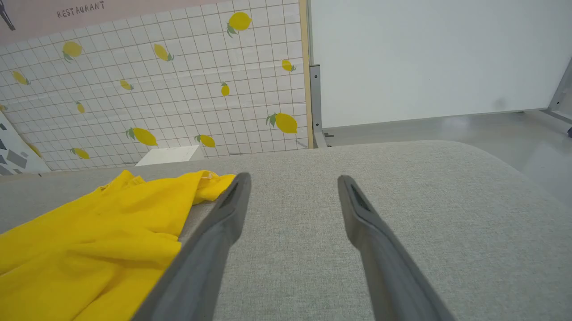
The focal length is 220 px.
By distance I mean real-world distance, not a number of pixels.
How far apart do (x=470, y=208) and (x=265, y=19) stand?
0.686 m

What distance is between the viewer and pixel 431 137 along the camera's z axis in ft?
3.297

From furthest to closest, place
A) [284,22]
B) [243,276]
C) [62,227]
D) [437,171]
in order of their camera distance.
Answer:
[284,22] > [437,171] > [62,227] > [243,276]

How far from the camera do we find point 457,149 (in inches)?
14.11

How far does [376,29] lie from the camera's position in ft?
2.638

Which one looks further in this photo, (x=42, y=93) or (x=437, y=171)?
(x=42, y=93)

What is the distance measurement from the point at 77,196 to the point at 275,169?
0.309 meters

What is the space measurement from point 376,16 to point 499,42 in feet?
1.649

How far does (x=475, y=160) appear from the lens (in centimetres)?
32.5

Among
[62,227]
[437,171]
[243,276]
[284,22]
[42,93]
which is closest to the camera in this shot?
[243,276]

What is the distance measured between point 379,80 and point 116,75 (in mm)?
991

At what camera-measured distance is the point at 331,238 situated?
0.712 ft

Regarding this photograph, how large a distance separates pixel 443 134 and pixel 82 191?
4.189ft

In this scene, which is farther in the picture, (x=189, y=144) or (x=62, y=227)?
(x=189, y=144)

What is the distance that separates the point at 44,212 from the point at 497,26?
1.358 metres

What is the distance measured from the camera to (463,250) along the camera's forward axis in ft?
0.658

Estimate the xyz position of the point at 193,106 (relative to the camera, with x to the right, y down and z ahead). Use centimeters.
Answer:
(-34.0, -19.7, 81.2)

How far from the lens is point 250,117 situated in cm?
82.9

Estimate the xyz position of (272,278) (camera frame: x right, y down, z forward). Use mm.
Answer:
(-11, 103, 189)

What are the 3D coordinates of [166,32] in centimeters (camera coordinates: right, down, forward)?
(-37.4, -40.1, 67.6)

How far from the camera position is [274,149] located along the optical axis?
2.923ft

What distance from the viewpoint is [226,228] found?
7.9 cm

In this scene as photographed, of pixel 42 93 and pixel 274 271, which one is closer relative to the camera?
pixel 274 271
